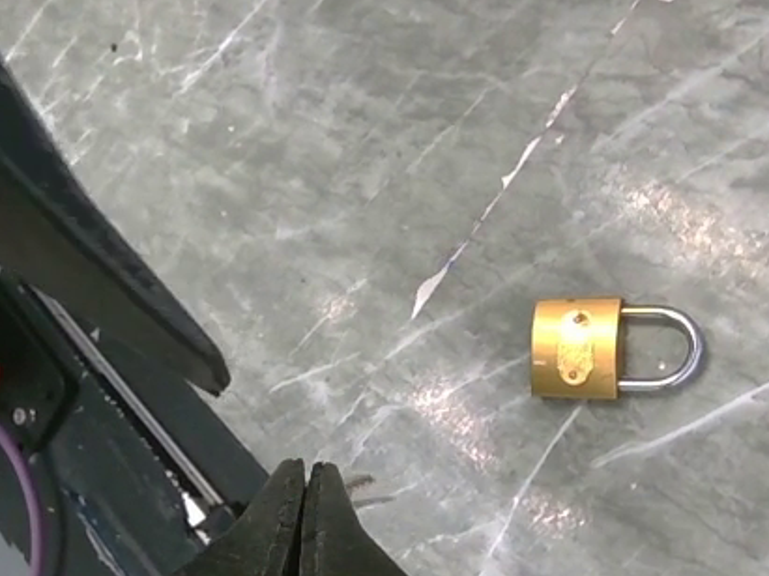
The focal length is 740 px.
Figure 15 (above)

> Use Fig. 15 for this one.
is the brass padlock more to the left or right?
right
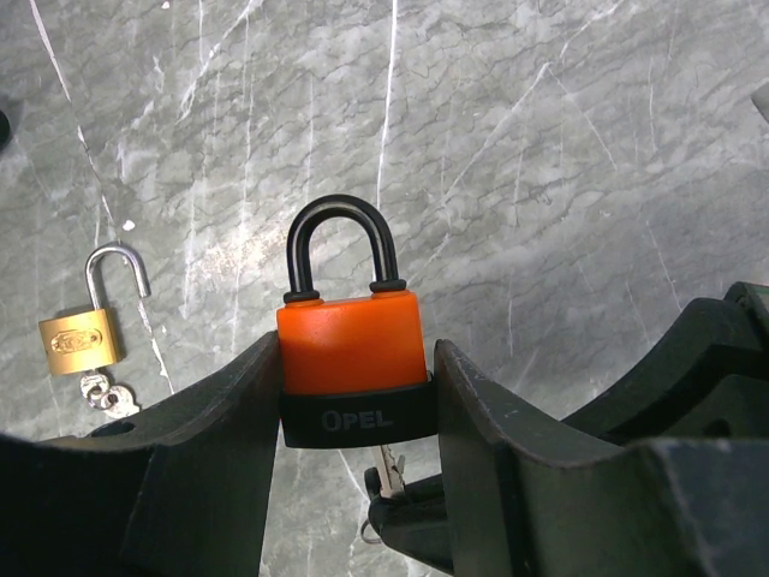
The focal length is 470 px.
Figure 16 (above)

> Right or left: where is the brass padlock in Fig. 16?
left
